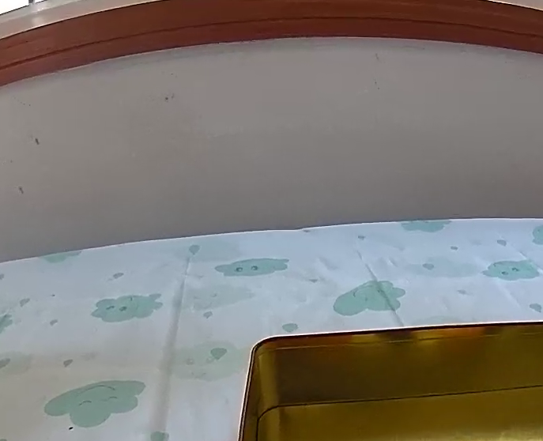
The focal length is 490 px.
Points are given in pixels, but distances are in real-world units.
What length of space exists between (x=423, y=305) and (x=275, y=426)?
179mm

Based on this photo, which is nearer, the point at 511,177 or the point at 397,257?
the point at 397,257

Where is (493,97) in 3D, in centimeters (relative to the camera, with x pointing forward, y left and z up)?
(62.4, -30.2, 18.7)

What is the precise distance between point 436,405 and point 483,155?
487 mm

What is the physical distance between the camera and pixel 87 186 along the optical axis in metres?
0.647

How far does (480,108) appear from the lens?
0.629 meters

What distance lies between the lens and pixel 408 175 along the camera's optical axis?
0.656 metres

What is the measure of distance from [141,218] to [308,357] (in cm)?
46.1

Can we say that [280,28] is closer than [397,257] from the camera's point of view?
No

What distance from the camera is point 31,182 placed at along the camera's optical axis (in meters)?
0.642

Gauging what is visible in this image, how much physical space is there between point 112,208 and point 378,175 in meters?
0.369

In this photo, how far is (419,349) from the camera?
0.253 m

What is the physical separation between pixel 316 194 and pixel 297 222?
1.83 inches

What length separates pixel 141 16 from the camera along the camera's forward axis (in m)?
0.580

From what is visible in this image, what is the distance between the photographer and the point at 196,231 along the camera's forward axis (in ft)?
2.200

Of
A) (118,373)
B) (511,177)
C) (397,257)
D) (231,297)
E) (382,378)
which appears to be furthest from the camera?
(511,177)

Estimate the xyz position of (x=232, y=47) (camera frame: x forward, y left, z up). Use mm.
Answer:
(604, 54, 227)

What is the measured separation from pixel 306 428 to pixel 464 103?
531mm

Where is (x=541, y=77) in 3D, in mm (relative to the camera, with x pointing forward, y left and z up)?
(614, -378, 230)

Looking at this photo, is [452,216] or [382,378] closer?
[382,378]

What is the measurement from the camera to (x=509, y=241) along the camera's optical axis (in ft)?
1.632

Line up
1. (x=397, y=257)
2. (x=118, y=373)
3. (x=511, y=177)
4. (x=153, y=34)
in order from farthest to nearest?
(x=511, y=177), (x=153, y=34), (x=397, y=257), (x=118, y=373)

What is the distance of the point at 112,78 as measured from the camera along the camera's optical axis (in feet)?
1.999
